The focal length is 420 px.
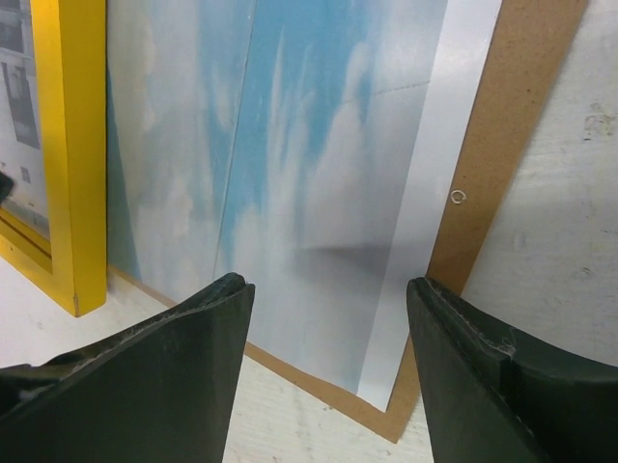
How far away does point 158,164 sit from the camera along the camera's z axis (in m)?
0.202

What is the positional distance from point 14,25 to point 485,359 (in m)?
0.275

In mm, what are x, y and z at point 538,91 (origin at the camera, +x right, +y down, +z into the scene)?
(63, -39, 110)

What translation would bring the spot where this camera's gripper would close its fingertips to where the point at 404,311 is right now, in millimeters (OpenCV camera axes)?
(29, 12, 8)

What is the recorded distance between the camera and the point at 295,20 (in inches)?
5.55

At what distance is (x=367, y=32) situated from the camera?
129 millimetres

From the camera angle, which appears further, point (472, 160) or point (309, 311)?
point (309, 311)

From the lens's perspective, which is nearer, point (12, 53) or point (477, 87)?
point (477, 87)

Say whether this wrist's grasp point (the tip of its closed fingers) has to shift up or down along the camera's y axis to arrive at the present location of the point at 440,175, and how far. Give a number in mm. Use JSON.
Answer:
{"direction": "up", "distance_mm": 36}

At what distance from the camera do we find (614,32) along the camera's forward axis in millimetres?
97

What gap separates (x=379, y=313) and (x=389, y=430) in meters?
0.059

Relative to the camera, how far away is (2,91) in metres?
0.257

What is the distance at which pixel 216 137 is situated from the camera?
0.177 m

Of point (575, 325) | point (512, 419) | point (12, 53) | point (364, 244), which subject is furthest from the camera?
point (12, 53)

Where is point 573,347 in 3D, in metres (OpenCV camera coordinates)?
(0.086, 0.038, 0.130)

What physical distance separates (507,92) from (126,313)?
246 mm

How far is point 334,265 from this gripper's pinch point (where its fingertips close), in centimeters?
1.9

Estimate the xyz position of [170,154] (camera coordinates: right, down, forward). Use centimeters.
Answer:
(-6.3, -3.5, 19.5)

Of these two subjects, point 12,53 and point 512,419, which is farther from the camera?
point 12,53

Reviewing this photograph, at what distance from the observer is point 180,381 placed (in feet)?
0.279

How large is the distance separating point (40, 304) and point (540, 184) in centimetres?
35.5

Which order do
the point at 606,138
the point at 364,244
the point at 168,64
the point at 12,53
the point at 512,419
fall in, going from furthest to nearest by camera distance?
the point at 12,53, the point at 168,64, the point at 364,244, the point at 606,138, the point at 512,419

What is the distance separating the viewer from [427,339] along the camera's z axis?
119 millimetres

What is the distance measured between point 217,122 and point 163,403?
12.3 centimetres

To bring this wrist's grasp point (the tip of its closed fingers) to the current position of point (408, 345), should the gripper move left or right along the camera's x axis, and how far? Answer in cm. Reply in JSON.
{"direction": "right", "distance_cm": 3.2}

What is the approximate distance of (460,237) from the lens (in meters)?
0.136
